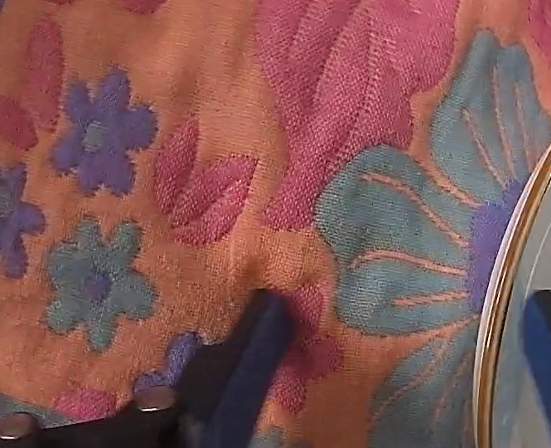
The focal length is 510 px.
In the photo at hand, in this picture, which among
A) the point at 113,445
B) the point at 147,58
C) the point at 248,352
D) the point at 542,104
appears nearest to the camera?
the point at 113,445

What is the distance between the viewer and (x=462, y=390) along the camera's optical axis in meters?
0.135

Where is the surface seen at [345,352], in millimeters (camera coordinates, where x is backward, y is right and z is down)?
(-128, 17, 33)

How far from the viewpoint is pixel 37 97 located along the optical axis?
113mm

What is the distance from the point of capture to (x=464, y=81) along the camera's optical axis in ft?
0.458

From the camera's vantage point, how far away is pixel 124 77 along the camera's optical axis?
0.386ft

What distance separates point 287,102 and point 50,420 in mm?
99

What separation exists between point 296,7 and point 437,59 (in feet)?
0.145

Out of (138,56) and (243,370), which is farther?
(138,56)

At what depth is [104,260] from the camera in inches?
4.56

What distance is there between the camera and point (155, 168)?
4.69 inches

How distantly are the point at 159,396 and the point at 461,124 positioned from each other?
0.109 meters

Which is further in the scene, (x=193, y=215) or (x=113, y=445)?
(x=193, y=215)

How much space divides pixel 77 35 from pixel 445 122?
10.3 centimetres

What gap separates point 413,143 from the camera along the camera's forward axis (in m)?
0.135

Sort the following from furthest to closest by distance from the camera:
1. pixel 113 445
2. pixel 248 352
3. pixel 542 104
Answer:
pixel 542 104 > pixel 248 352 > pixel 113 445

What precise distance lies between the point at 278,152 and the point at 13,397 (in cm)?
9.1

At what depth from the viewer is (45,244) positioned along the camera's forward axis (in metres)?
0.113

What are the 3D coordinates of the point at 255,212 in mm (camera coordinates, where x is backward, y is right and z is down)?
(-124, -5, -3)

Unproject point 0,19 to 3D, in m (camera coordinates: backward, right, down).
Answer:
(-0.109, -0.073, -0.048)

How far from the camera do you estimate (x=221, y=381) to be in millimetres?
90

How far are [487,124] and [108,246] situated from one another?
11.0 cm

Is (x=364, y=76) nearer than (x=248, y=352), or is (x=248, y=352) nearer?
(x=248, y=352)
